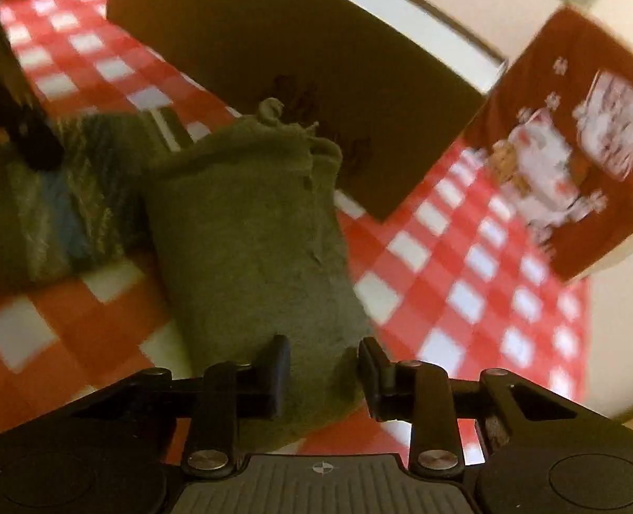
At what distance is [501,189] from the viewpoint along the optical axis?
1.303 feet

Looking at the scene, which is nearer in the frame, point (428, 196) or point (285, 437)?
point (285, 437)

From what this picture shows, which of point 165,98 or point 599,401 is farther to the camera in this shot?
point 599,401

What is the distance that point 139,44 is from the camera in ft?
0.96

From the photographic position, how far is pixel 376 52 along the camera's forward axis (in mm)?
208

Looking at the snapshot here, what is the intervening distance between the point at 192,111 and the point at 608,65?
385mm

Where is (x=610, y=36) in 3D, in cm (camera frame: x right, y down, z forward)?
(29.0, -21.8, 25.9)

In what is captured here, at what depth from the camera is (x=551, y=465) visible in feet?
0.17

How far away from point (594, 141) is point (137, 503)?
1.370 ft

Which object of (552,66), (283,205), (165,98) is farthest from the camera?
(552,66)

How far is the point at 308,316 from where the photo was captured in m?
0.16

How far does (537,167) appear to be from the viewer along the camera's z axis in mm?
357

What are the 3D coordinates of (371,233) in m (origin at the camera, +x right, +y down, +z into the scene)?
(0.037, -0.016, 0.264)

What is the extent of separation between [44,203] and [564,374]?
361mm

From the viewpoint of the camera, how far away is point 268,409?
87 mm

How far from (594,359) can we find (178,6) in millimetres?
899

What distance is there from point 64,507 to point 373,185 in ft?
0.82

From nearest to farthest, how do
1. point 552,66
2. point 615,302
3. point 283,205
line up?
point 283,205
point 552,66
point 615,302

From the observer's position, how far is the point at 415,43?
0.19 metres

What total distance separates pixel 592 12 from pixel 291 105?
1.703 ft

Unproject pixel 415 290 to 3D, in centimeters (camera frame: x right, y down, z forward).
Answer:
(6.4, 2.2, 24.9)

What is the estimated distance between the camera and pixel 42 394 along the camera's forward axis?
0.391ft

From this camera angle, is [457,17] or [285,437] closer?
[285,437]
